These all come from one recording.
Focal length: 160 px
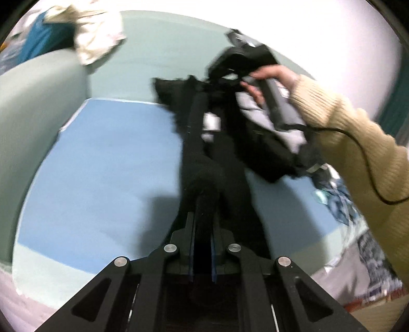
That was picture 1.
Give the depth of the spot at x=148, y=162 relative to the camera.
About 33.3 cm

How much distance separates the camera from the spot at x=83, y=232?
About 18.7 cm

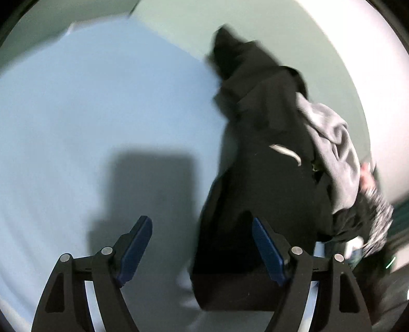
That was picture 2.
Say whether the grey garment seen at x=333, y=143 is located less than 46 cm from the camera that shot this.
Yes

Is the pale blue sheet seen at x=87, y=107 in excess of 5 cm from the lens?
Yes

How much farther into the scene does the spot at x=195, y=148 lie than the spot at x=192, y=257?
About 5.9 cm

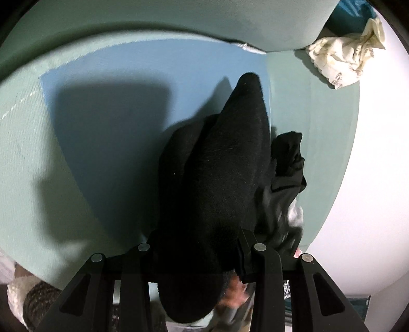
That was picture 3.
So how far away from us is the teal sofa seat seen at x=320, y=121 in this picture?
About 42.8 cm

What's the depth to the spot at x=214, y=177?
About 9.5 cm

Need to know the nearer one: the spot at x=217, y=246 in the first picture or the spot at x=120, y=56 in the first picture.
The spot at x=217, y=246 in the first picture

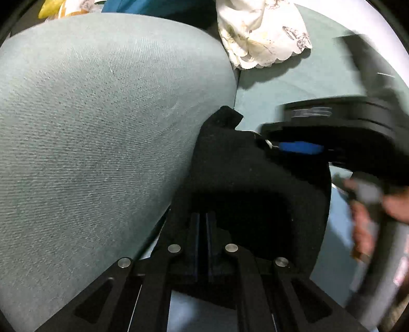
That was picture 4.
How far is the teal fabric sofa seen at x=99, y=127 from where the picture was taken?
About 7.7 cm

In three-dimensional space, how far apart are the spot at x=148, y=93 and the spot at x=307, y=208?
About 17.4 cm

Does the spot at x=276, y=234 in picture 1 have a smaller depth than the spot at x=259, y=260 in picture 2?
No

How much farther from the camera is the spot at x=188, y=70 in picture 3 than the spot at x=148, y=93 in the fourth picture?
4.6 cm

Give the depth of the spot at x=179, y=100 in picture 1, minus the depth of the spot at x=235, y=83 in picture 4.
11.6 cm

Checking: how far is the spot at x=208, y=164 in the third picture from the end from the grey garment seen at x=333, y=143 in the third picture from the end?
About 26.1 cm

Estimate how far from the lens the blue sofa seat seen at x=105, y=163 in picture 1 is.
About 29.4 cm

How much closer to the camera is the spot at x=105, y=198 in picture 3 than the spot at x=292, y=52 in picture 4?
9.6 cm

